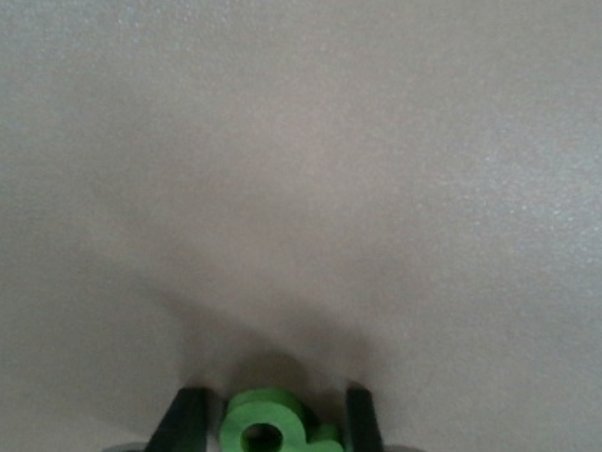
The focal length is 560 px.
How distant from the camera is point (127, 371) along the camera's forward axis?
0.507ft

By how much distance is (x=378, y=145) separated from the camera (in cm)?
14.1

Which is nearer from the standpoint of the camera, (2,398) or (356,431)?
(356,431)

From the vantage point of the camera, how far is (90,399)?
157mm

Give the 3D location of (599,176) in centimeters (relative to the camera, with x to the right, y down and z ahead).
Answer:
(7.7, -1.3, 14.1)

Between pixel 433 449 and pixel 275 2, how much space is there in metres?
0.13

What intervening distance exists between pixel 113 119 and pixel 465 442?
5.14 inches

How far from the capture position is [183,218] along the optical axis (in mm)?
146

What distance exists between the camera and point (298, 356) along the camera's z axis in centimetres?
15.2

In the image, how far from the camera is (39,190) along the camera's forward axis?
0.478ft

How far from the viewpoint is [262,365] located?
6.03 inches

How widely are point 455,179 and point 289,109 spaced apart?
0.151 feet

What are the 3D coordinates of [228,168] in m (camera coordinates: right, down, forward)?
(-0.019, -0.015, 0.143)

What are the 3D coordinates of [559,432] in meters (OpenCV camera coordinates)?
(0.073, 0.059, 0.155)

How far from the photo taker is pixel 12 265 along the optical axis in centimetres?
15.0

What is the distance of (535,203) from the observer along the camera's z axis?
0.469ft

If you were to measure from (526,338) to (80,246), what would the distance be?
0.12m

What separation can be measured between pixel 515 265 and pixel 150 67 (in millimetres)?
107
